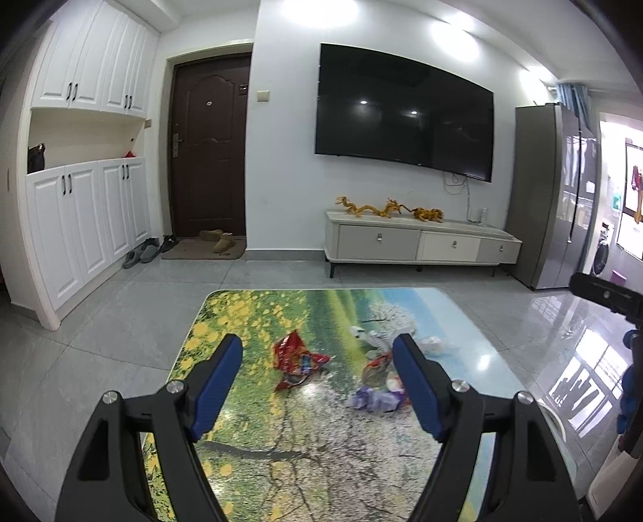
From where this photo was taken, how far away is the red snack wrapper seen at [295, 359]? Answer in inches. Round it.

13

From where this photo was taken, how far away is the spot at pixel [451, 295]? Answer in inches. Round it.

60

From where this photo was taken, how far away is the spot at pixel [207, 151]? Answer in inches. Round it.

81

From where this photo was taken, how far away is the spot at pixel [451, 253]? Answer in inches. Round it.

67

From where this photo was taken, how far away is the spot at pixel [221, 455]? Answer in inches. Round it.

8

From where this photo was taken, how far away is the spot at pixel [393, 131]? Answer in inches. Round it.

59

